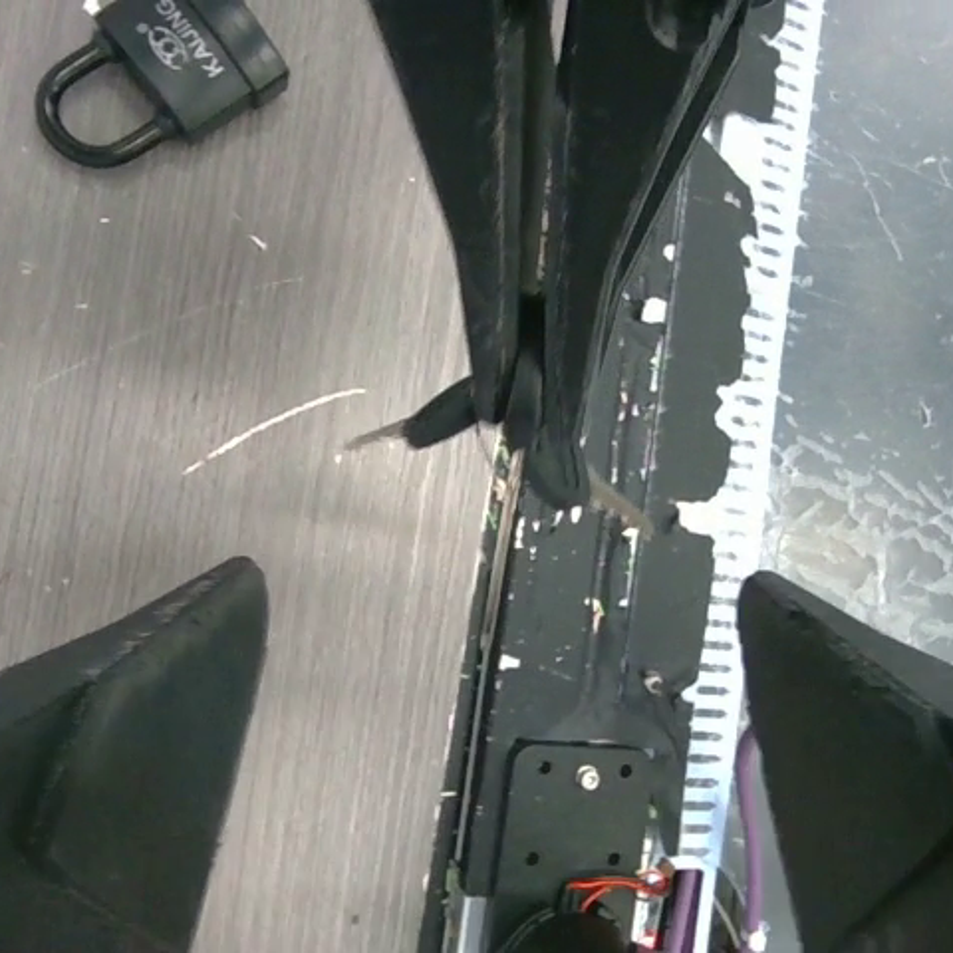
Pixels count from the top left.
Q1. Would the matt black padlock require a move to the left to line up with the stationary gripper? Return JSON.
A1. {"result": false}

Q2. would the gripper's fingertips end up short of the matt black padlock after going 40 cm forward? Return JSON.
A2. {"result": false}

